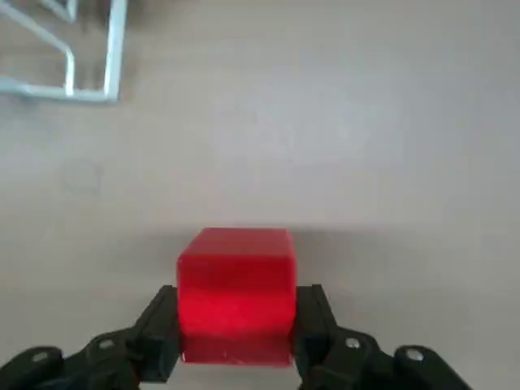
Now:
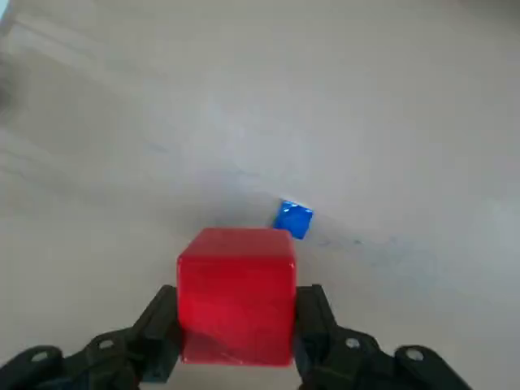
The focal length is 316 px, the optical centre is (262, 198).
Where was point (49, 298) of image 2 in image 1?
[344, 237]
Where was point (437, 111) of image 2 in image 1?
out of view
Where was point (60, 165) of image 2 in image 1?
[295, 27]
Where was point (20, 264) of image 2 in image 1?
[285, 199]
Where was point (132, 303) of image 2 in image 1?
[477, 200]
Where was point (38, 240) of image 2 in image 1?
[300, 154]
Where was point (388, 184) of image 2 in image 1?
out of view
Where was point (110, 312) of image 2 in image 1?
[446, 226]
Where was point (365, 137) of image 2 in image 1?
out of view
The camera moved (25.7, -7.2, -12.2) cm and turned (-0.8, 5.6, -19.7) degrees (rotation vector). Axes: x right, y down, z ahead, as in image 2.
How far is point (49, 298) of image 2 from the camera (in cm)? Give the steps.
Same point in image 1: (344, 237)
Lens distortion: small
With the camera's turn undone = (344, 237) rotated by (0.8, -5.6, 19.7) degrees = (296, 252)
Disparity in x = 296 − 49 = 247 px
Pixels from centre = 296 − 262 = 34 px
Depth = (focal length × move right − pixels from centre × move ahead) / disparity = (316 × 25.7 − 34 × (-12.2)) / 247 = (8121.2 − (-414.8)) / 247 = 8536 / 247 = 34.6 cm
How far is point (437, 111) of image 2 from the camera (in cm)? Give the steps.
Same point in image 1: out of view, so can't triangulate
Depth ≈ 33.9 cm
